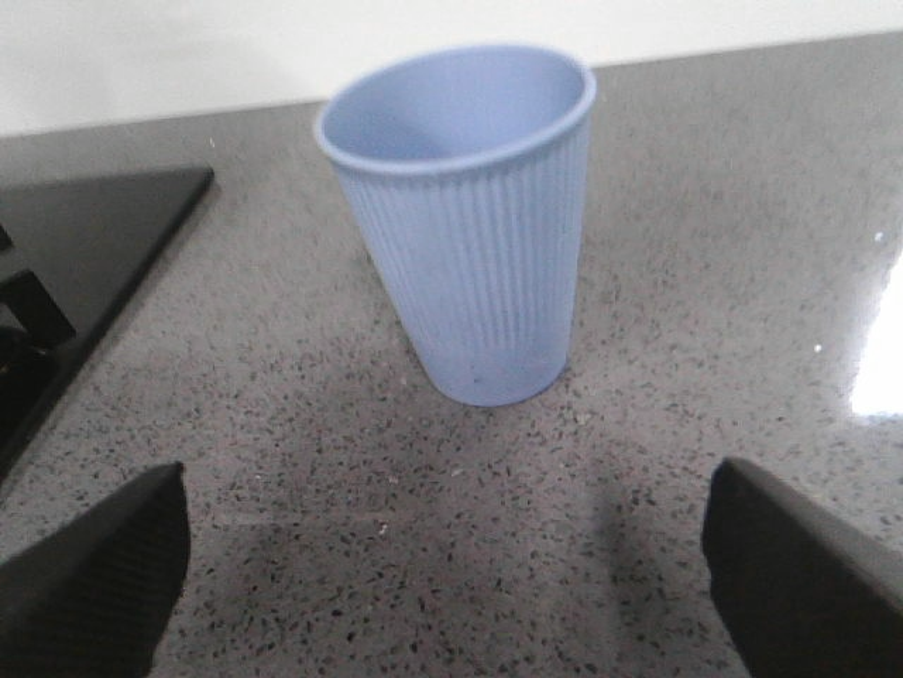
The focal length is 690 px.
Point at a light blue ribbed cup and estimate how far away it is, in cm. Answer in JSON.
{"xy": [466, 228], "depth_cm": 18.7}
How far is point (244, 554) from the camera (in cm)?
22.4
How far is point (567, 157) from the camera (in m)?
0.19
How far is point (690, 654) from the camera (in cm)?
18.0
